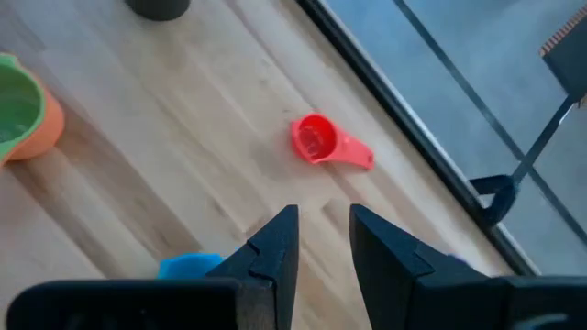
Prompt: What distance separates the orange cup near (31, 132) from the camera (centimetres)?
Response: 25.8

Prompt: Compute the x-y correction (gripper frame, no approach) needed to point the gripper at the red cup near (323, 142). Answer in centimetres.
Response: right 2.1 / down 5.5

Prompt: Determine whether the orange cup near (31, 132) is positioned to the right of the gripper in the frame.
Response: no

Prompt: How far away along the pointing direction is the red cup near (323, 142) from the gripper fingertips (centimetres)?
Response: 28.6

